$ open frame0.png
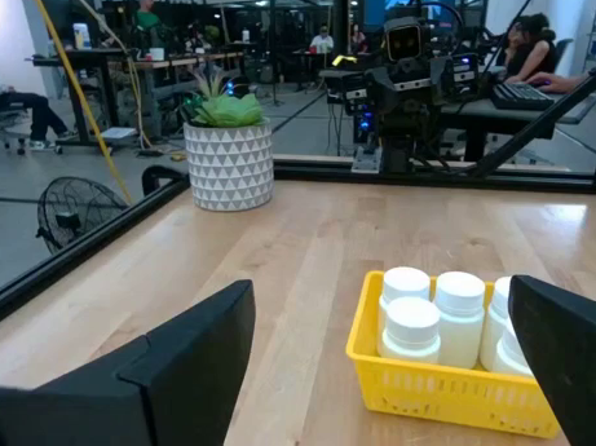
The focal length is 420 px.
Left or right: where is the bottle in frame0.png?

Right

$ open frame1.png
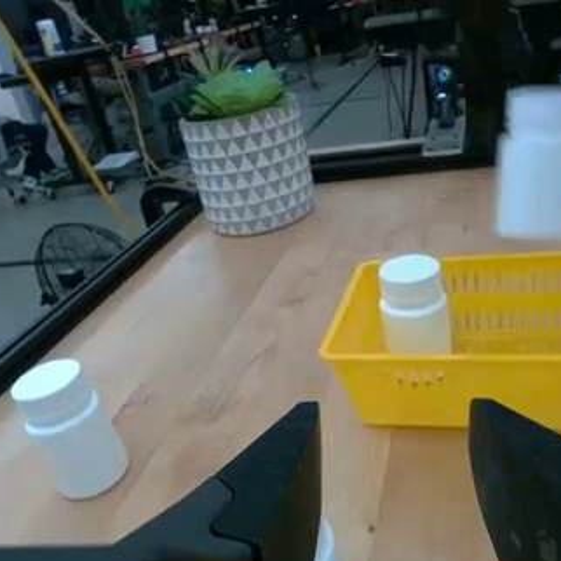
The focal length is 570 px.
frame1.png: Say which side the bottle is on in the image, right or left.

Left

